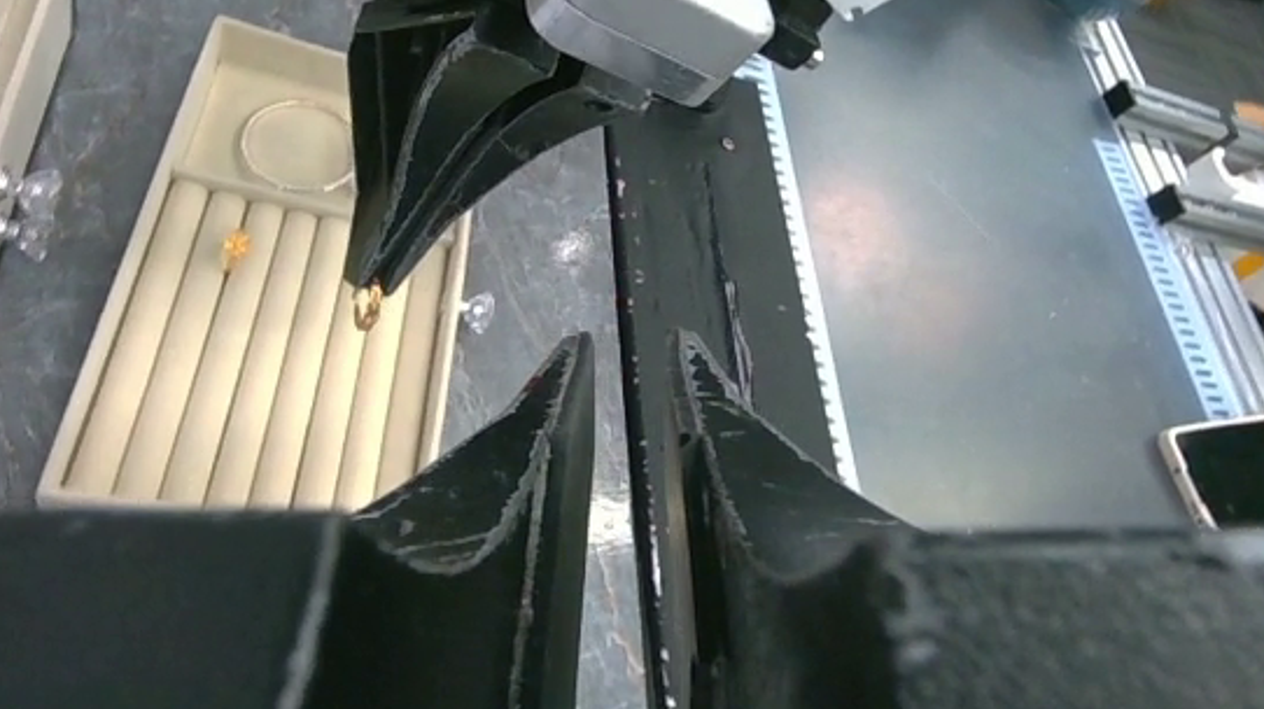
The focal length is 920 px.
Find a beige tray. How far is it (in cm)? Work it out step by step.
Pixel: (227, 383)
Edges: (124, 254), (448, 374)
Size in pixels = √((448 - 124)² + (374 - 254)²) = 346 px
Actual size ≈ 13.6 cm
Distance from the camera = focal length · actual size / size in pixels = 920 · 13.6 / 346 = 36.2 cm
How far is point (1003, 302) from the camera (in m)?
0.62
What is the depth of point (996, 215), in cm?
66.6
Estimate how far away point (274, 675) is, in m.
0.04
